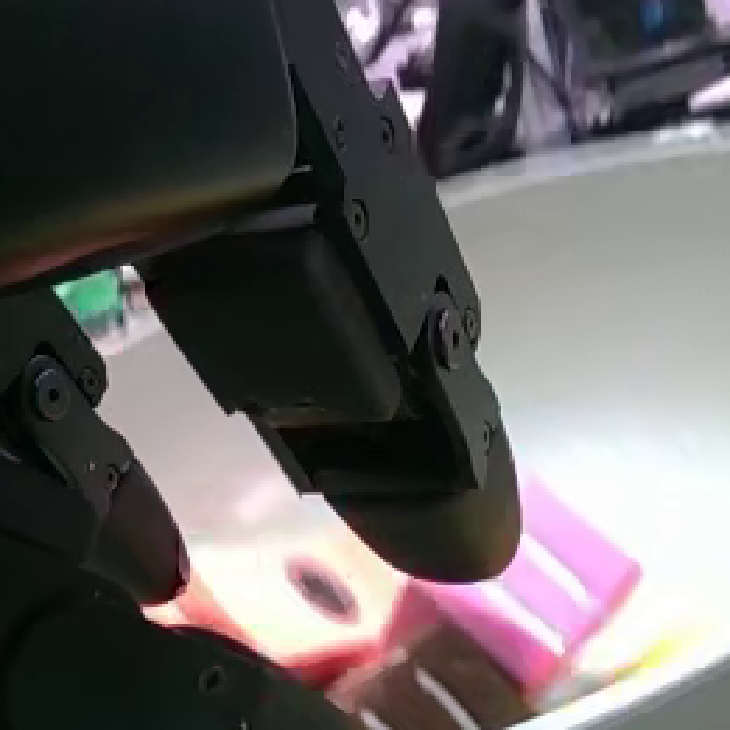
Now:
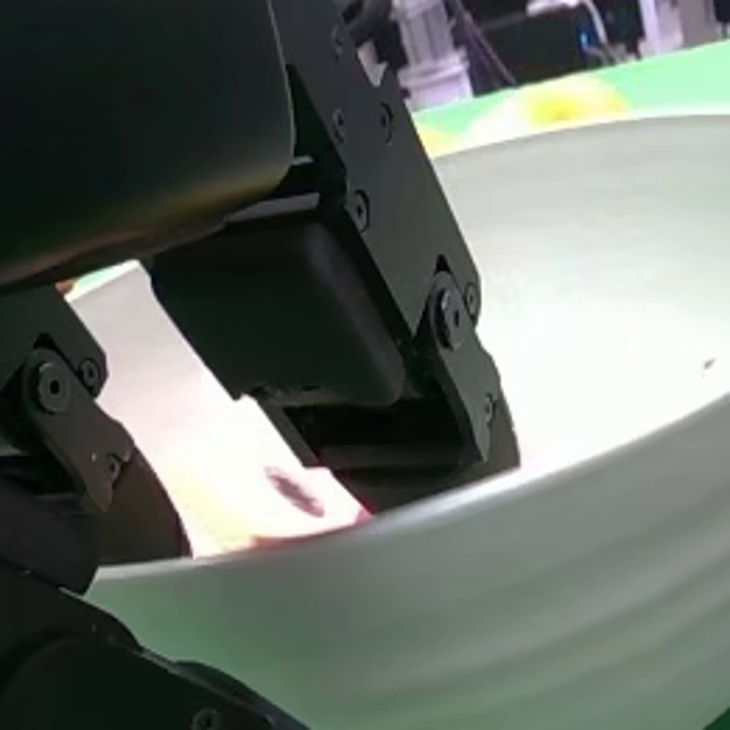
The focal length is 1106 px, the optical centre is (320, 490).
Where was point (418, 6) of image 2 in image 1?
[542, 136]
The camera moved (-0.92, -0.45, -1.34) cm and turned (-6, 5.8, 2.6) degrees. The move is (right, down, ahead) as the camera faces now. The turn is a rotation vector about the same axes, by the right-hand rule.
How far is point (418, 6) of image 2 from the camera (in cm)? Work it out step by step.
Match in image 1: (542, 136)
Lens distortion: small
Corrected for the turn = (542, 136) rotated by (6, -5.8, -2.6) degrees = (415, 2)
Parallax in y = 2 - 6 = -4 px, too small to triangulate
Depth ≈ 269.2 cm
